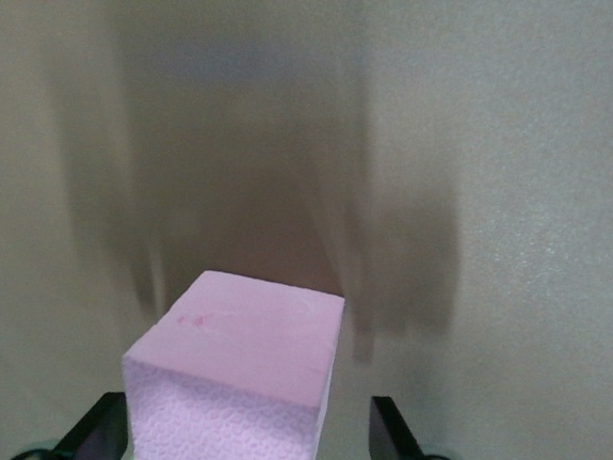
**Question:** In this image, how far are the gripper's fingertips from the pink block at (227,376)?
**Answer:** 5.6 cm

